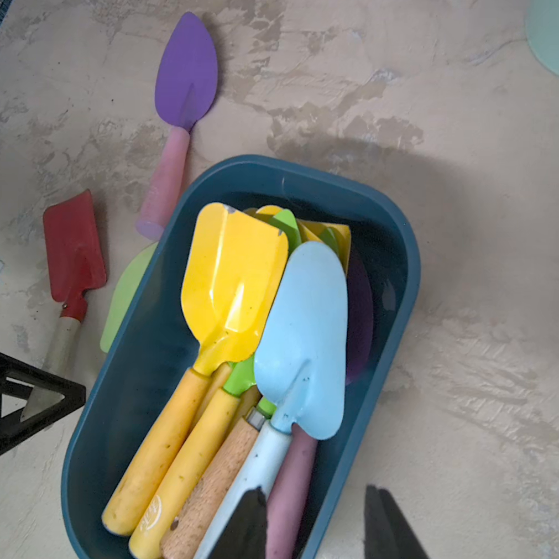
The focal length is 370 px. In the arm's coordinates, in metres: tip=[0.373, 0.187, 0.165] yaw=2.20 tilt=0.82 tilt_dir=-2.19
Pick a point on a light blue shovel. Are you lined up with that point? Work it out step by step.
Light blue shovel: pixel (298, 365)
Spot straight below the gripper: (391, 463)
Error right in the image: about -0.042 m
Error up in the image: about 0.051 m
Image right, in the arm's axes = (cos(yaw), sin(yaw)) = (cos(2.20), sin(2.20)) = (-0.589, 0.808)
Image up, in the arm's axes = (-sin(yaw), cos(yaw)) = (-0.808, -0.589)
Move = error right * image right + error up * image up = -0.042 * (-0.589, 0.808) + 0.051 * (-0.808, -0.589) = (-0.016, -0.064) m
Goal = tip + move = (0.373, 0.187) + (-0.016, -0.064) = (0.357, 0.123) m
Distance to move = sqrt((-0.016)^2 + (-0.064)^2) = 0.066 m
Lined up (within 0.02 m)? 0.066 >= 0.02, so no
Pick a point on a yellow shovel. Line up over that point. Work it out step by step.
Yellow shovel: pixel (239, 250)
Spot straight below the gripper: (391, 463)
Error right in the image: about -0.080 m
Error up in the image: about 0.118 m
Image right, in the arm's axes = (cos(yaw), sin(yaw)) = (cos(2.20), sin(2.20)) = (-0.589, 0.808)
Image up, in the arm's axes = (-sin(yaw), cos(yaw)) = (-0.808, -0.589)
Move = error right * image right + error up * image up = -0.080 * (-0.589, 0.808) + 0.118 * (-0.808, -0.589) = (-0.048, -0.134) m
Goal = tip + move = (0.373, 0.187) + (-0.048, -0.134) = (0.325, 0.053) m
Distance to move = sqrt((-0.048)^2 + (-0.134)^2) = 0.142 m
Lined up already (within 0.02 m)? 0.142 >= 0.02, so no
